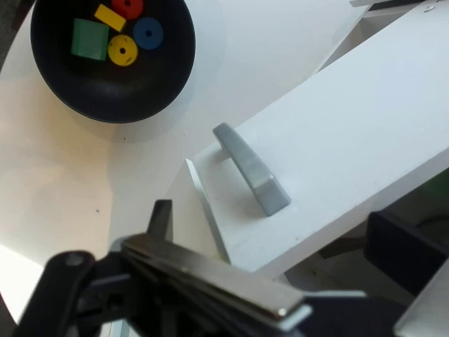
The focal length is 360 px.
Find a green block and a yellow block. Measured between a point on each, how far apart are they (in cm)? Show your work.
Green block: pixel (89, 39), depth ~ 40.2 cm
Yellow block: pixel (110, 17), depth ~ 39.9 cm
Offset in the image plane ~ 3.3 cm
Depth offset = 40.2 - 39.9 = 0.3 cm
Total distance = sqrt(offset in the image plane**2 + depth offset**2) = sqrt(3.3**2 + 0.3**2) = 3.3 cm
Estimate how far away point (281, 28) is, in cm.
46.4
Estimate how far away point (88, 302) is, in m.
0.106
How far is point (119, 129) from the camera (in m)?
0.478
